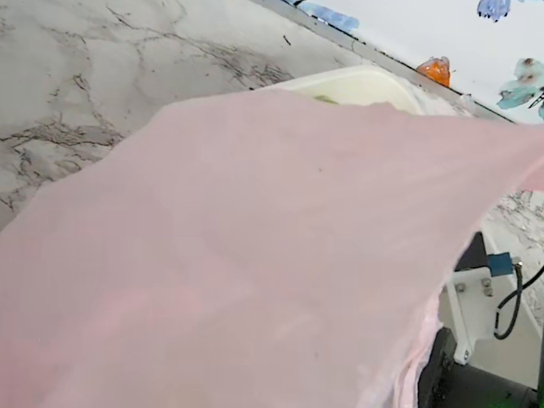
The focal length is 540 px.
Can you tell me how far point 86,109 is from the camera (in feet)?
1.362

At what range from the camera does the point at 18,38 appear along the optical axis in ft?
1.340

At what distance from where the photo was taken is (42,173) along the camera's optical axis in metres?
0.386

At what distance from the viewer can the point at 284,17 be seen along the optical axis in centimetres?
54.4

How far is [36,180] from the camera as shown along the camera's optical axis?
1.256 ft

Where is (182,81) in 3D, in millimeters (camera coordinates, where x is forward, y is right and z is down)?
(463, -72, -100)

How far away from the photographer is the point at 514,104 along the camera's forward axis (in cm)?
69.2

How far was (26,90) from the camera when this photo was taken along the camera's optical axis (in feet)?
1.307

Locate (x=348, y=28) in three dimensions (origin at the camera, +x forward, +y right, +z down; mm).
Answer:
(601, 92, -192)

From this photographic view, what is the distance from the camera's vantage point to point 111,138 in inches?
16.42

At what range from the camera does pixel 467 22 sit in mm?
579
